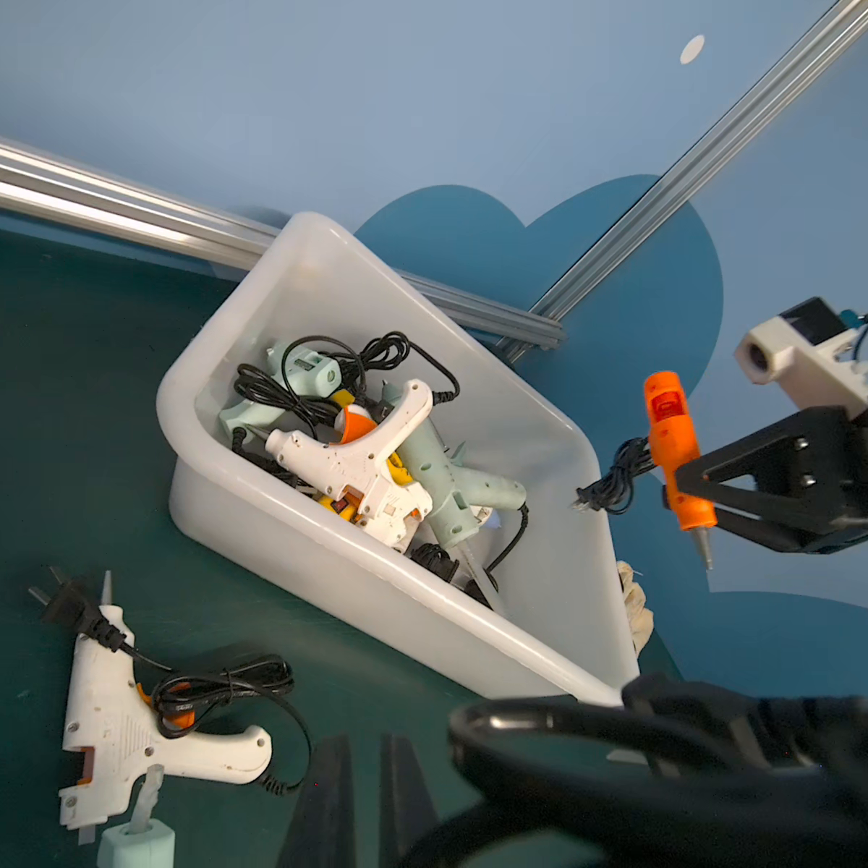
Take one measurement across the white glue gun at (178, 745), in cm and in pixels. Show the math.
True size ≈ 11.0 cm
Edges: (64, 730), (269, 758)
Apparent size = √((269 − 64)² + (758 − 730)²) = 207 px
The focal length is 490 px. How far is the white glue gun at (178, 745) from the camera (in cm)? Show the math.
Distance from the camera = focal length × true size ÷ apparent size = 490 × 11.0 ÷ 207 = 26.0 cm
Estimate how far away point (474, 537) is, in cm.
52.6
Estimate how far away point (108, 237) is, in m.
0.408
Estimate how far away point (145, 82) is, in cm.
34.9
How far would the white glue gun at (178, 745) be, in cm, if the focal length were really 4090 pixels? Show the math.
Distance from the camera = focal length × true size ÷ apparent size = 4090 × 11.0 ÷ 207 = 217.3 cm
